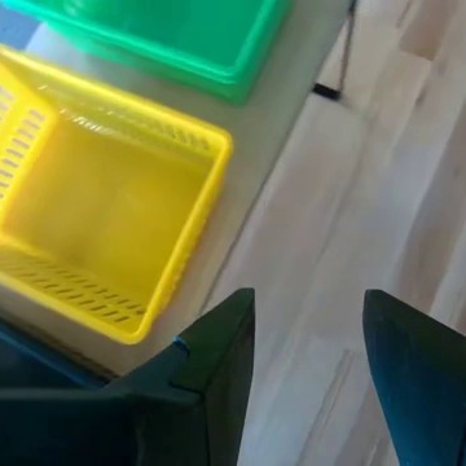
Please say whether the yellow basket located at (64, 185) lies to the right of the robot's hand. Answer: nope
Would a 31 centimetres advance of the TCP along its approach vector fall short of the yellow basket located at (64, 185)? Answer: nope
